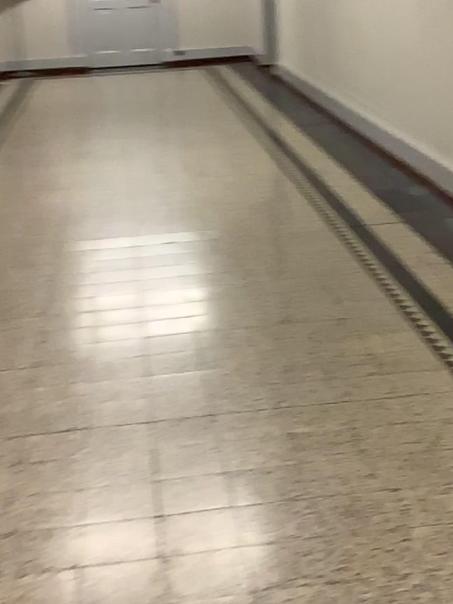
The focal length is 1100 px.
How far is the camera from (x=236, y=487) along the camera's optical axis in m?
3.07

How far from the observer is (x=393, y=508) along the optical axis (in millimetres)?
2921

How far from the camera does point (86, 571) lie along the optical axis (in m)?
2.73

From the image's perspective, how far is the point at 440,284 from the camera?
461 centimetres

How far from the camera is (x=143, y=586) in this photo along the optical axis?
2.65 metres

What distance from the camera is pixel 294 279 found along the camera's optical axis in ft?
15.8

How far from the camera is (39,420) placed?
11.7 ft

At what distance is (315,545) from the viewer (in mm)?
2773

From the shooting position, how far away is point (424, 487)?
3.02m

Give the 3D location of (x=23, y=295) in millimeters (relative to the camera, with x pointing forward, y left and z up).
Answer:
(4816, 871, 33)
